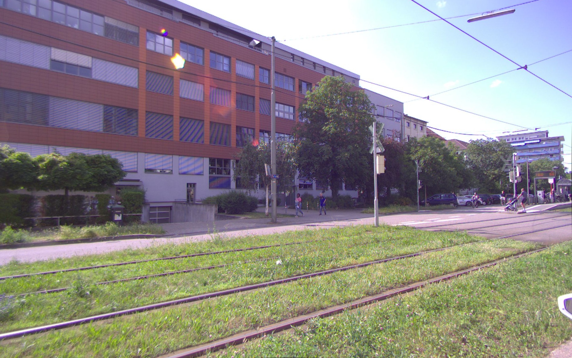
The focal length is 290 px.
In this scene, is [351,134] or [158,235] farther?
[351,134]

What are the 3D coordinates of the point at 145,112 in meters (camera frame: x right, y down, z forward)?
(-15.06, -6.97, 30.98)

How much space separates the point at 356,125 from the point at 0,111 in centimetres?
3396

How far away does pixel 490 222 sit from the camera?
44.7 ft

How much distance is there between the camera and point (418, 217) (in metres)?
16.7

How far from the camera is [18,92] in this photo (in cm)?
2464

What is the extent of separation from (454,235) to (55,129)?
31.3 meters

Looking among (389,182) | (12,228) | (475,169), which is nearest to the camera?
(12,228)

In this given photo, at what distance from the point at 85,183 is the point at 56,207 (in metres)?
1.66

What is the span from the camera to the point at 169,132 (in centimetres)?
3242

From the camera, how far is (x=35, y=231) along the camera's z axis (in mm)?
12423

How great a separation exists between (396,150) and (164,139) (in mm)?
28045

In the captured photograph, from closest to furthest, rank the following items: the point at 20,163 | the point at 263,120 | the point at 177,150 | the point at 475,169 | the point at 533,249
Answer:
the point at 533,249
the point at 20,163
the point at 177,150
the point at 263,120
the point at 475,169

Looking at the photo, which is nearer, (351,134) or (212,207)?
(212,207)

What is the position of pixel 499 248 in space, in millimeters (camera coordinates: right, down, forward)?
(5159, 1586, 7168)

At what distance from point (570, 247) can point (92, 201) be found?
1842cm

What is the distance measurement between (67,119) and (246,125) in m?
19.1

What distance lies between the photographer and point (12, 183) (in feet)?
47.2

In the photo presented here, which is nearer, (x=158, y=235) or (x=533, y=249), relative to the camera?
(x=533, y=249)

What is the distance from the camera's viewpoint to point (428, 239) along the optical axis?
873 centimetres

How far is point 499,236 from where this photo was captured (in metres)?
8.94

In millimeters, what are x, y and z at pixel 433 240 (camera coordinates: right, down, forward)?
(4124, 1623, 8347)

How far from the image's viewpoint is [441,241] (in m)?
8.44
